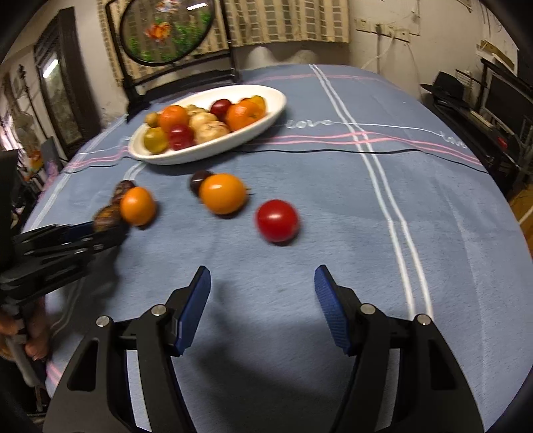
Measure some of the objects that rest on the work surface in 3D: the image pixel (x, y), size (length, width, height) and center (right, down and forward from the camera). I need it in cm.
red tomato: [277, 220], [2.8, 2.6, 2.3], [0.8, 0.7, 14.7] cm

